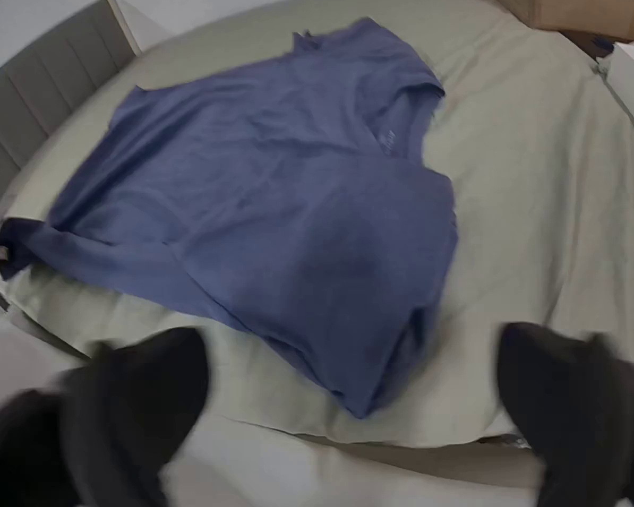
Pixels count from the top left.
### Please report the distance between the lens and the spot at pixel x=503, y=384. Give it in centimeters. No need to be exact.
~8 cm.

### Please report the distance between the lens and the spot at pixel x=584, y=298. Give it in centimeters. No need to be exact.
~15 cm.

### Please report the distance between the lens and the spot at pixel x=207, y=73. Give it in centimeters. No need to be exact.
~53 cm.

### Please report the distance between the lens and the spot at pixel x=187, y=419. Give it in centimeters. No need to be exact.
~8 cm.

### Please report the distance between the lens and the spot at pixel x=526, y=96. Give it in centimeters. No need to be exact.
~26 cm.

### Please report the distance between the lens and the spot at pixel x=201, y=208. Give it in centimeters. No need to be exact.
~28 cm.

